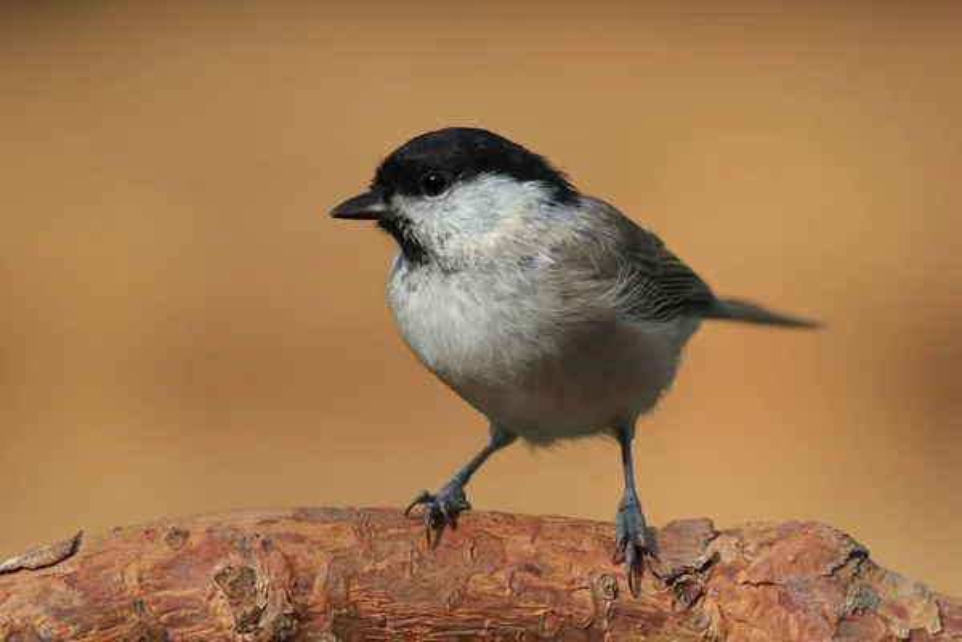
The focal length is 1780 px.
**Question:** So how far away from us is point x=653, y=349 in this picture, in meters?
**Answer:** 0.28 meters

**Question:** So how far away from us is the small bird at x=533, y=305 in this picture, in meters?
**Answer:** 0.26 meters

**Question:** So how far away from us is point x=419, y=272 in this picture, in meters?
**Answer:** 0.27 meters

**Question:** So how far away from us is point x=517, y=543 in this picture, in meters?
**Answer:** 0.24 meters

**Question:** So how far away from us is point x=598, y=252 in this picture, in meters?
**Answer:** 0.28 meters

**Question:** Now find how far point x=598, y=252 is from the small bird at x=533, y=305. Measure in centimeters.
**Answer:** 2 centimeters

